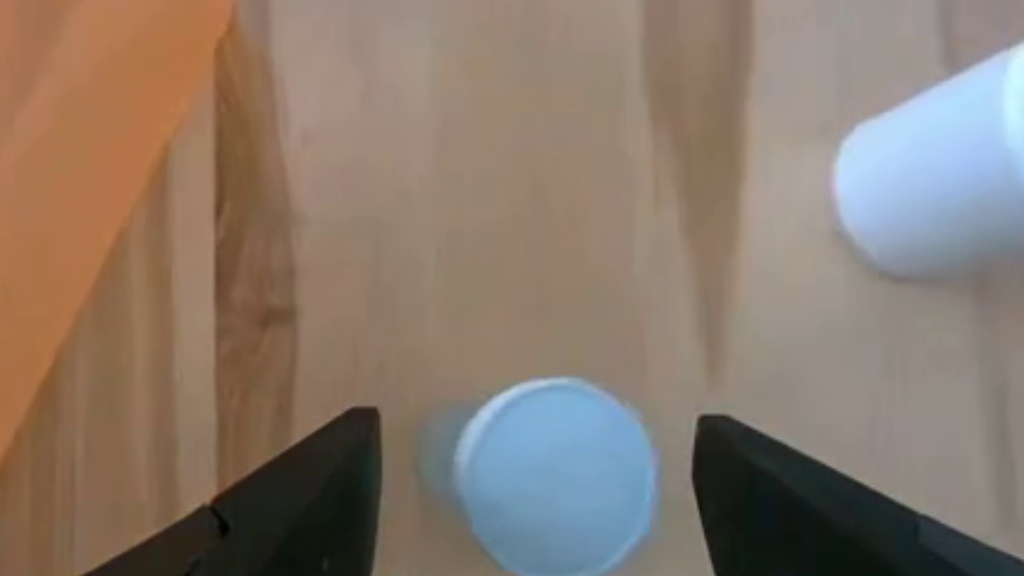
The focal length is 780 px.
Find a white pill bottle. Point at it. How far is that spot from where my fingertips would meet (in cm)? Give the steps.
Where the fingertips would meet: at (550, 454), depth: about 11.0 cm
White pill bottle: at (550, 479), depth: about 10.3 cm
Ahead = object depth - fingertip depth = 10.3 - 11.0 = -0.7 cm
Right of the fingertips: about -0.1 cm
Down from the fingertips: about 0.2 cm
Distance = sqrt(ahead^2 + right^2 + down^2) = sqrt((-0.7)^2 + (-0.1)^2 + 0.2^2) = 0.7 cm
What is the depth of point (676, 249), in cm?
17.8
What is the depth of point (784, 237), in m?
0.185
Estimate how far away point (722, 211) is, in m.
0.182
